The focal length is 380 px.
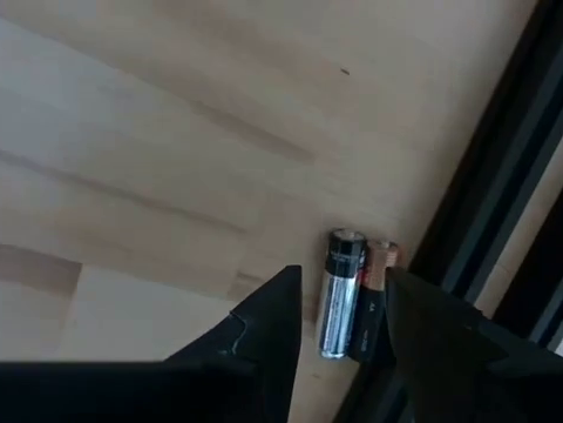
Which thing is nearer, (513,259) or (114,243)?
(114,243)

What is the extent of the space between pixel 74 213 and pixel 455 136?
13.8cm

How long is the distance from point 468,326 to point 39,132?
12.6 cm

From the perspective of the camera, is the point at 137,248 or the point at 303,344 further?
the point at 303,344

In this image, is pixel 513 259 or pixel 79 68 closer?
pixel 79 68

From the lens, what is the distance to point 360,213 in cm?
14.5

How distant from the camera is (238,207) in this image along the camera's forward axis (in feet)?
0.446

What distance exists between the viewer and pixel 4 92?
0.374 ft

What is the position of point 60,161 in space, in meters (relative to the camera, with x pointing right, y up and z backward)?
(-0.068, 0.015, -0.122)

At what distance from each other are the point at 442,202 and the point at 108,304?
5.18 inches

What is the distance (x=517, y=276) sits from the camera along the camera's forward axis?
0.164 metres

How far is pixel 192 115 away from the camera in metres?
0.125

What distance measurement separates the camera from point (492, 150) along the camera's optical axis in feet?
0.459

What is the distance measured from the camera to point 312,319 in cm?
15.4

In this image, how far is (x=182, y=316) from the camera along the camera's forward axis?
0.143 meters

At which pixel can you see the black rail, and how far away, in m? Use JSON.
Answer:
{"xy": [537, 176], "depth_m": 0.138}

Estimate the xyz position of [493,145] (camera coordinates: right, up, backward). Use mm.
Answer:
(81, 25, -140)

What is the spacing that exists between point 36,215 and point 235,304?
72mm
